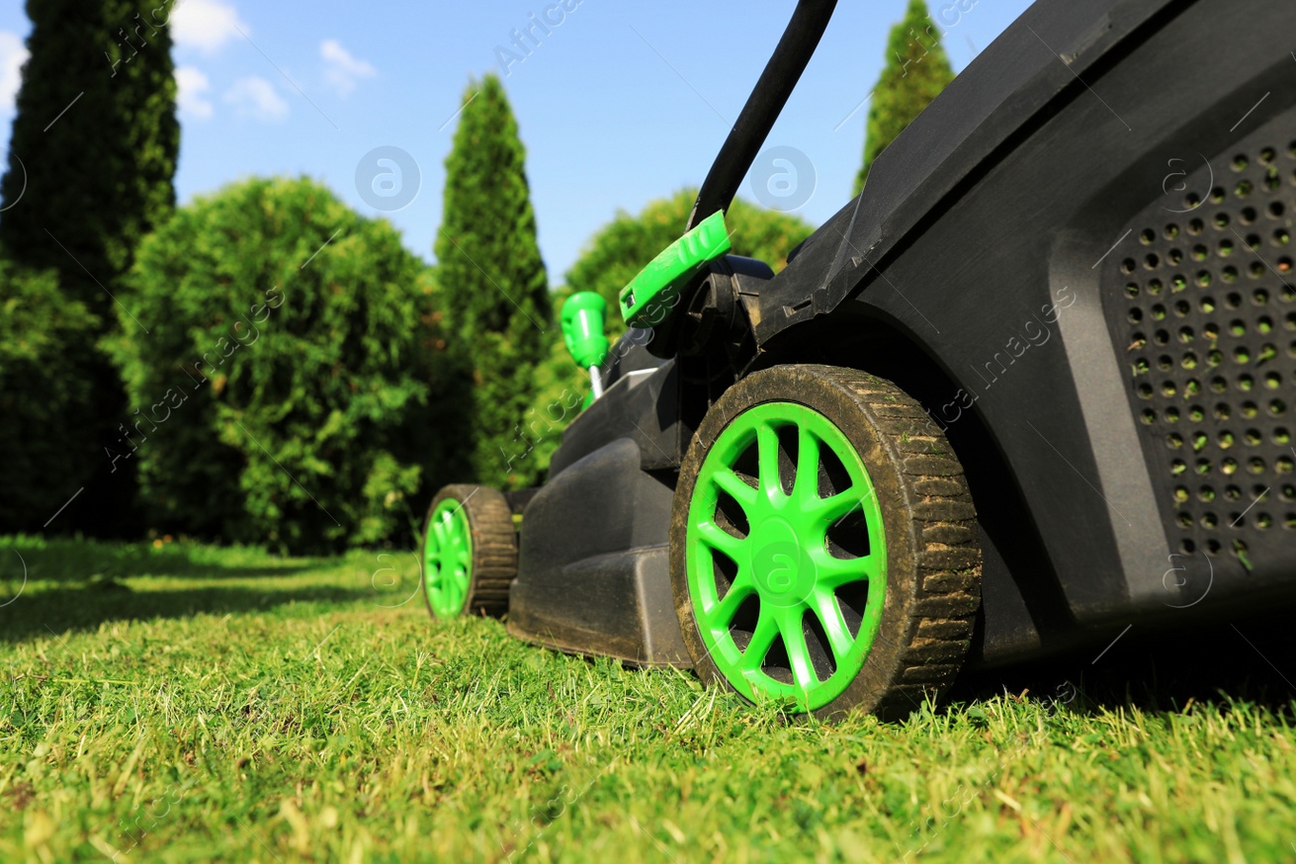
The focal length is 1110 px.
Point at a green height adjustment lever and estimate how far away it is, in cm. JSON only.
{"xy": [672, 272], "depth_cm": 71.7}
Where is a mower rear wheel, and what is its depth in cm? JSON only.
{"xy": [823, 546], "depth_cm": 60.3}
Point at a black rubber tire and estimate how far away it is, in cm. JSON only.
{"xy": [909, 533], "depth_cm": 53.6}
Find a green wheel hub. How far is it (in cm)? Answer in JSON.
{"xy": [784, 557], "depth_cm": 62.4}
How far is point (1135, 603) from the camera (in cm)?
48.1
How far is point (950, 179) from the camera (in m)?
0.535
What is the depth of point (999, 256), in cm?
52.4
